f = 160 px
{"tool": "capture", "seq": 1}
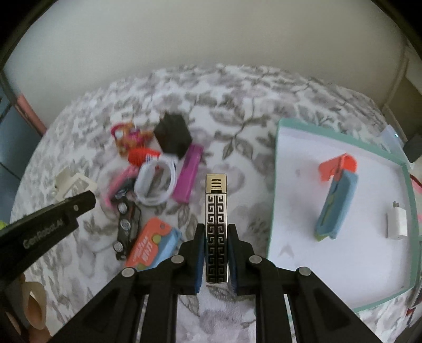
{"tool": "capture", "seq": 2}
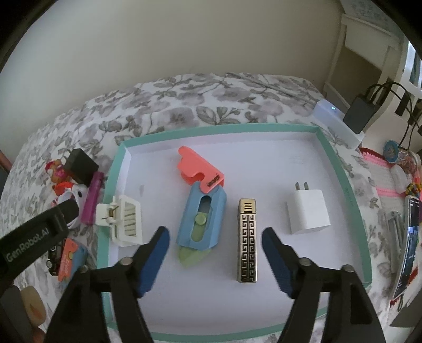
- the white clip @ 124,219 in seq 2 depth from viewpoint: 141 millimetres
